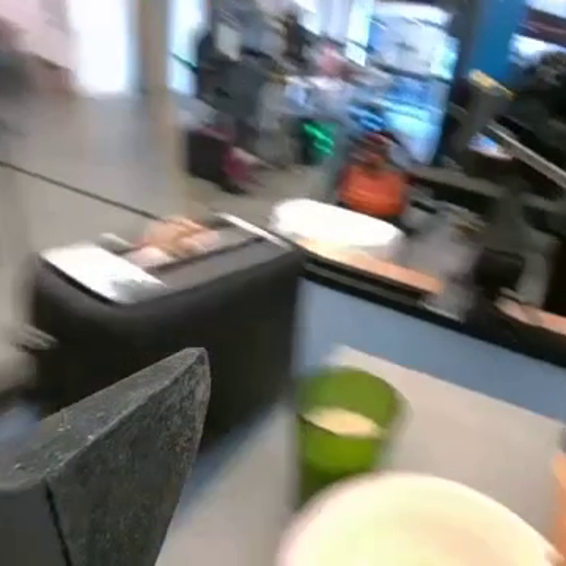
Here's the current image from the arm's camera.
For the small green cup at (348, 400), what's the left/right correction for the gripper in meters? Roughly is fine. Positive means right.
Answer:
-0.01
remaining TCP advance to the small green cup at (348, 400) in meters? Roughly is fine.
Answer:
0.29
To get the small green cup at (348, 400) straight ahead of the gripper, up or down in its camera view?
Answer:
down
